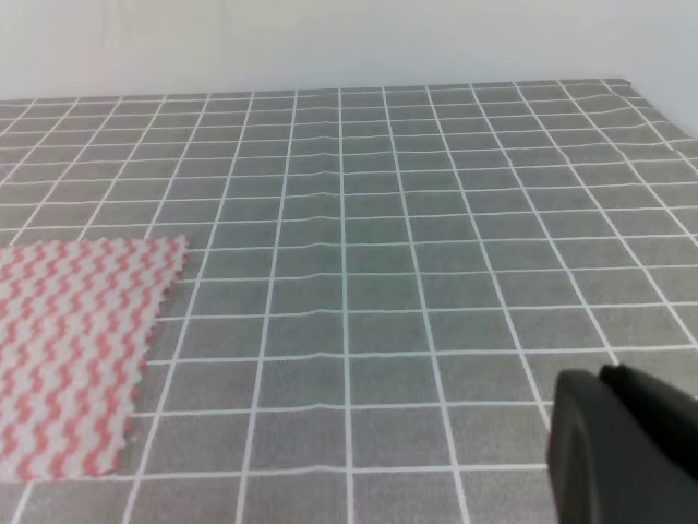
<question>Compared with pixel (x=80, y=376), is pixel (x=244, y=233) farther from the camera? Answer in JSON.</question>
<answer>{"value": true}</answer>
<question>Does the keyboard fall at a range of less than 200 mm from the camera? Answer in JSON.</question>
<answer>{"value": null}</answer>
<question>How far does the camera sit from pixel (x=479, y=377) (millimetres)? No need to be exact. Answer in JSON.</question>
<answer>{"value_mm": 351}</answer>
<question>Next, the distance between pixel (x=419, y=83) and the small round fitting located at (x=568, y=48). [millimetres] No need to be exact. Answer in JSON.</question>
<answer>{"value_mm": null}</answer>
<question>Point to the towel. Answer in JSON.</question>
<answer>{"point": [72, 348]}</answer>
